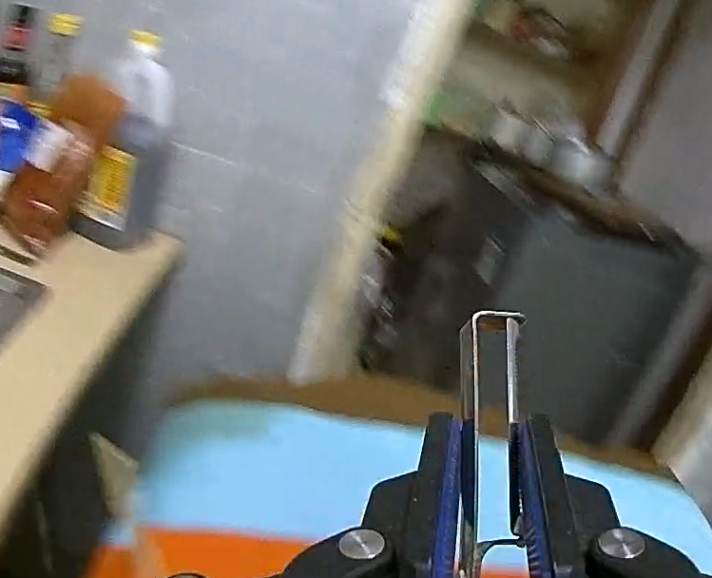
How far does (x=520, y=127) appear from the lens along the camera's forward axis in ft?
6.226

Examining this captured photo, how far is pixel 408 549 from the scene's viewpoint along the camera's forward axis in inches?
3.27

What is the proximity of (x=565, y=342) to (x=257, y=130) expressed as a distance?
878mm

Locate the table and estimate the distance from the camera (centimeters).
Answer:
[270, 475], 42.3 centimeters

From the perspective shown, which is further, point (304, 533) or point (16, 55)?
point (16, 55)

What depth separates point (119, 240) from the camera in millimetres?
675

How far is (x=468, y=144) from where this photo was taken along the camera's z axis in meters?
1.987

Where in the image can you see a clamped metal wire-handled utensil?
(489, 380)

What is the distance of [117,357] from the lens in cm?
84.5

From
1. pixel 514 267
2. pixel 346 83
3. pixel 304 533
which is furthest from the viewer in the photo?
pixel 514 267

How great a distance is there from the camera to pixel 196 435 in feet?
1.478

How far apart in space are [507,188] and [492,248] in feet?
0.573

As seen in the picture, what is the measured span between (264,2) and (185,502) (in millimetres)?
568

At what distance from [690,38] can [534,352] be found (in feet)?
3.907

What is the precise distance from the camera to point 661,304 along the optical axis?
1.261 m

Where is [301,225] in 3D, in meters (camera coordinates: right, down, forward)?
(-0.074, -0.083, 0.780)

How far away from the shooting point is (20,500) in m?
0.339

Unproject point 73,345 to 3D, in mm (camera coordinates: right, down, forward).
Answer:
(-265, 51, 496)

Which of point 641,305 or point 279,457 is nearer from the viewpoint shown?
point 279,457
